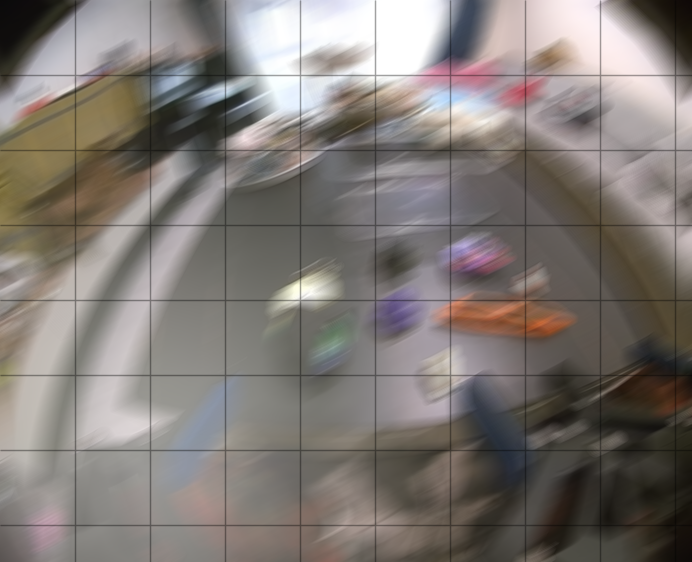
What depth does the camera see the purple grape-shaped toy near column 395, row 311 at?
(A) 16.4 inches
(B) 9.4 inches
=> (B) 9.4 inches
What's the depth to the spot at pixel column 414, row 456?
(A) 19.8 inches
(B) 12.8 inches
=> (A) 19.8 inches
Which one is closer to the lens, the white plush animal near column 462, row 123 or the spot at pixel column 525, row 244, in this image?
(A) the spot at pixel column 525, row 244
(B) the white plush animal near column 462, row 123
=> (A) the spot at pixel column 525, row 244
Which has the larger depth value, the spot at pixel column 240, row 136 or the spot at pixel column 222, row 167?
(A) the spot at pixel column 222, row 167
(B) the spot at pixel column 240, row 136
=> (A) the spot at pixel column 222, row 167
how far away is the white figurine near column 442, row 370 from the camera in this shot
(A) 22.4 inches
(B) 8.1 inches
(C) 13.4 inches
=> (B) 8.1 inches
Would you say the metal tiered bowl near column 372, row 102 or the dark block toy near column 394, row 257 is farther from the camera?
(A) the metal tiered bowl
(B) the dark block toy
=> (A) the metal tiered bowl
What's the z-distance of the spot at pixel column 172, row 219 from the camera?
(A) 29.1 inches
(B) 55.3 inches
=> (B) 55.3 inches
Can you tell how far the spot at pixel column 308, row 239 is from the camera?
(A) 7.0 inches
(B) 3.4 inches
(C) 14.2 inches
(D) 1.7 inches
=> (C) 14.2 inches
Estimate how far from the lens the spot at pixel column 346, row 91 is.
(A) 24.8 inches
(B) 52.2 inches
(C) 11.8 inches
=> (A) 24.8 inches
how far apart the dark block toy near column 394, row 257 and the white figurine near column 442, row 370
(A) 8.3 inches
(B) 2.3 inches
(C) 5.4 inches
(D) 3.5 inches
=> (C) 5.4 inches
